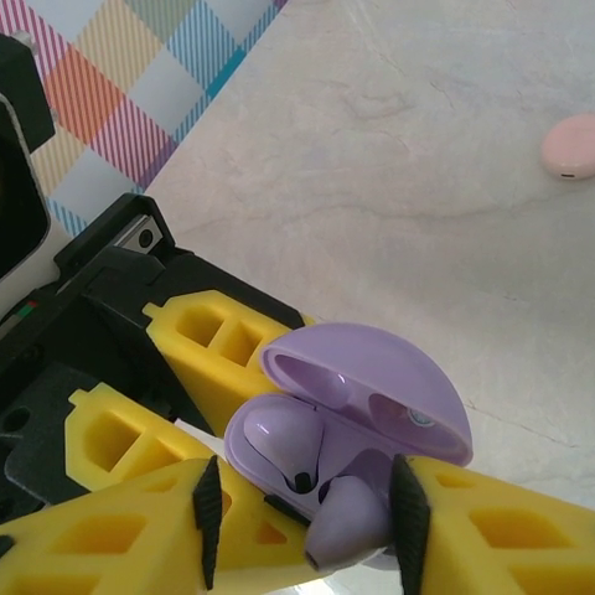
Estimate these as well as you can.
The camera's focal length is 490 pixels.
The planar move that aligns the end effector with the lid is 1.0 cm to the right and 1.9 cm up.
The planar move that aligns the end effector with the earbud at <283, 433> is 0.4 cm to the left and 0.5 cm up.
Only counting the approach direction, the lid is forward of the fingertip plane by 1.0 cm.
The camera sees the earbud at <283, 433> at a depth of 9.8 cm.
